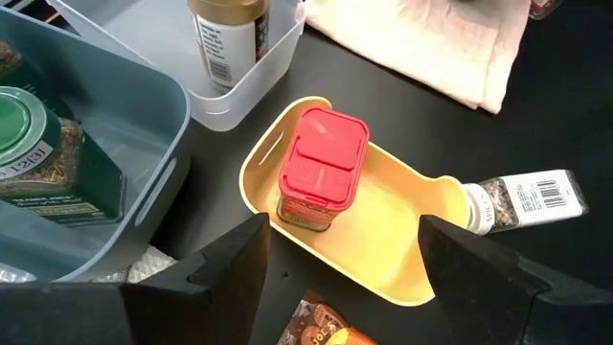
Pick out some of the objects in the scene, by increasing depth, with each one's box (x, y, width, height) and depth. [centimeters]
1. green lid spice jar: [0, 86, 125, 139], 16.2 cm
2. red spice container: [277, 108, 93, 123], 19.0 cm
3. brown lid jar: [188, 0, 81, 90], 22.1 cm
4. bubble wrap: [0, 246, 176, 37], 22.6 cm
5. clear spice bottle: [464, 170, 124, 66], 24.9 cm
6. blue-gray plastic bin: [0, 8, 190, 273], 25.2 cm
7. yellow plastic bin: [239, 97, 230, 209], 26.3 cm
8. white plastic bin: [47, 0, 258, 131], 30.7 cm
9. beige cloth: [306, 0, 225, 113], 35.2 cm

